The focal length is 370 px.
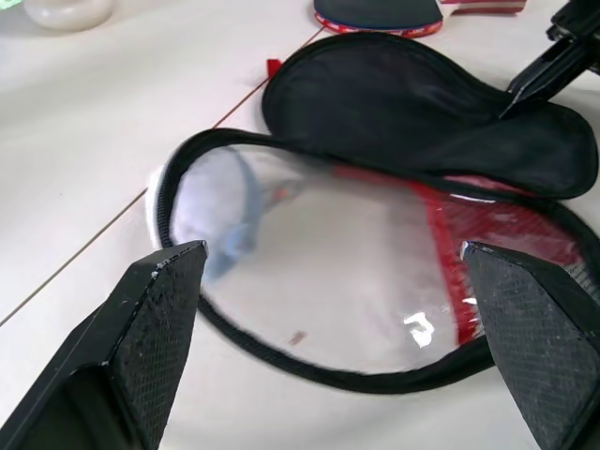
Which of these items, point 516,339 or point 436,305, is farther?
point 436,305

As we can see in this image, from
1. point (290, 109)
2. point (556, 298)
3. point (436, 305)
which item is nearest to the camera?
point (556, 298)

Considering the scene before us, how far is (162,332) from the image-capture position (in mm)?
72

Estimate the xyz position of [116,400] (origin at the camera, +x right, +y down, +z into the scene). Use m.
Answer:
(-0.030, 0.028, 0.059)

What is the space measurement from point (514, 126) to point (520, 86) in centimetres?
3.4

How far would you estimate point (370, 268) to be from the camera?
0.760 feet

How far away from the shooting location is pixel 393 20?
0.409m

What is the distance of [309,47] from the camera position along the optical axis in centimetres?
36.3

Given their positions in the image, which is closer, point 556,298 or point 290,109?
point 556,298

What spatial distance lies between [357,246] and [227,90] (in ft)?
0.652

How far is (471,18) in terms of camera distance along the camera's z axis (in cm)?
42.5

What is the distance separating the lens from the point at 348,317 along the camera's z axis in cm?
21.3

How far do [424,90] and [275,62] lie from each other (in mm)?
145

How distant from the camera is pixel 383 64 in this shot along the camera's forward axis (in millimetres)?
346

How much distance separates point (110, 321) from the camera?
0.204 feet

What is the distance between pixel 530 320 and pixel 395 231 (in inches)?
6.92

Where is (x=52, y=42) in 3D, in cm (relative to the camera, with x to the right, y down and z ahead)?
(-27.8, -20.8, 40.7)

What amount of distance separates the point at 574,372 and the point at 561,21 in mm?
310

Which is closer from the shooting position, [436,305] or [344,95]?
[436,305]

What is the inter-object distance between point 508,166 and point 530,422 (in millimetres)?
236

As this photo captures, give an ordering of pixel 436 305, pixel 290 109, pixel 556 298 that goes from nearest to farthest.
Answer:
pixel 556 298
pixel 436 305
pixel 290 109

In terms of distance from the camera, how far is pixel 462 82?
331 millimetres

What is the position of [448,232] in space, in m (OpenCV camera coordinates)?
(0.096, 0.004, 0.242)
